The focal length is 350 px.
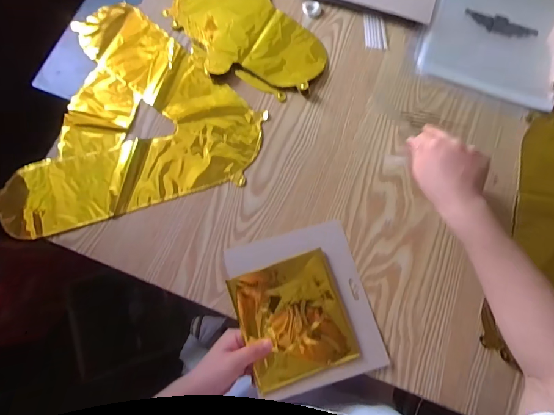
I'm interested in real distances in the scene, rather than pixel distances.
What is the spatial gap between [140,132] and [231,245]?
0.724ft

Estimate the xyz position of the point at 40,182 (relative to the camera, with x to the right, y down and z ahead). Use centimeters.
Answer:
(-34.1, -3.7, 50.5)

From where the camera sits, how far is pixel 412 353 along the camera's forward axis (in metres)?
0.451

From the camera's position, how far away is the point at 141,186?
498 mm

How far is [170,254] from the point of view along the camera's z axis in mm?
479

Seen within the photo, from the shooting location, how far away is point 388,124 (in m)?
0.527

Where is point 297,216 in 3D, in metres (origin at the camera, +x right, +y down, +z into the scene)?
(0.029, 0.013, 0.493)

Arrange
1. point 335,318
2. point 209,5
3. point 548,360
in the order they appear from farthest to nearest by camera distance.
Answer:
point 209,5, point 335,318, point 548,360

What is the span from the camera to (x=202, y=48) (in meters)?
0.556

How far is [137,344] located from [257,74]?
106.3 cm

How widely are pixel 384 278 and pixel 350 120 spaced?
23.8cm

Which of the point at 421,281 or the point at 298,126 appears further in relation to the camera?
the point at 298,126

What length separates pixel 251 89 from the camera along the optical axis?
53.9 centimetres

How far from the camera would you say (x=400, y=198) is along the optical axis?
1.645ft

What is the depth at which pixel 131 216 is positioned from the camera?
49.0 cm

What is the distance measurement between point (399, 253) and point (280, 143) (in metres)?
0.231

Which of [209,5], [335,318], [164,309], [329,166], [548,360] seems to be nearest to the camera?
[548,360]

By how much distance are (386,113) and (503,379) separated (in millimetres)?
390

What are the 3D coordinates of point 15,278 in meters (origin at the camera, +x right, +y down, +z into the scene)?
(-0.696, 0.190, 0.932)

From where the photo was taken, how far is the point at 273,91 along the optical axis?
53.6 cm

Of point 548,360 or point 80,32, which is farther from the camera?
point 80,32

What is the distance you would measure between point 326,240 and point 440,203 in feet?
0.505

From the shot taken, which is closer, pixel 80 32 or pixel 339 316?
pixel 339 316
